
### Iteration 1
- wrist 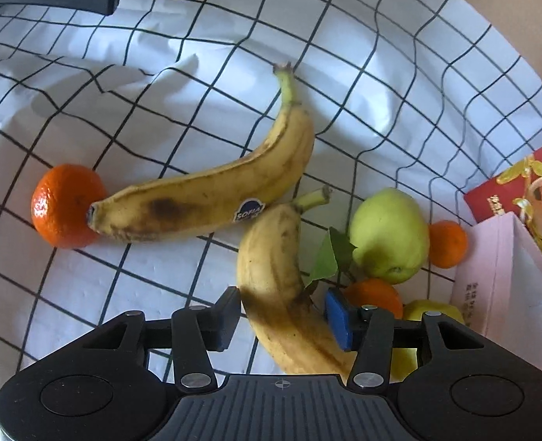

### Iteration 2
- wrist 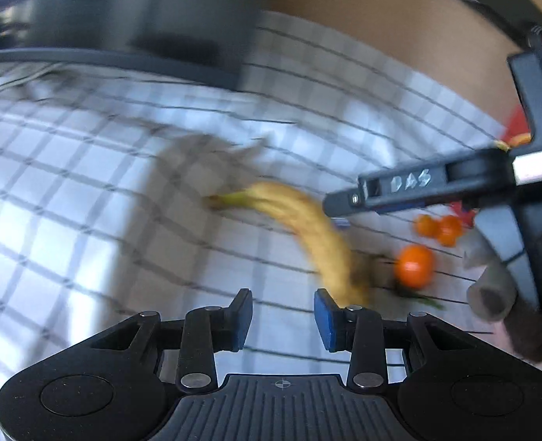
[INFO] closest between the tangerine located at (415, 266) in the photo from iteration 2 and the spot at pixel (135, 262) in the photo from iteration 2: spot at pixel (135, 262) in the photo from iteration 2
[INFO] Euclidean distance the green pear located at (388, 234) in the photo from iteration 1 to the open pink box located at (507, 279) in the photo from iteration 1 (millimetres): 128
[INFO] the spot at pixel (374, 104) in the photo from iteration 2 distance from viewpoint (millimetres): 350
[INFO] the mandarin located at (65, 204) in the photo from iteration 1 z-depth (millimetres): 124
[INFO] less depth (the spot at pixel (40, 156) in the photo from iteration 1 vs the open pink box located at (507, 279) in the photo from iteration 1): spot at pixel (40, 156) in the photo from iteration 1
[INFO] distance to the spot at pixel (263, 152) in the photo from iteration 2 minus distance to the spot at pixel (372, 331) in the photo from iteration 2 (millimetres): 244
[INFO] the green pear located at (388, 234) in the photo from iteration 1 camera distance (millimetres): 174
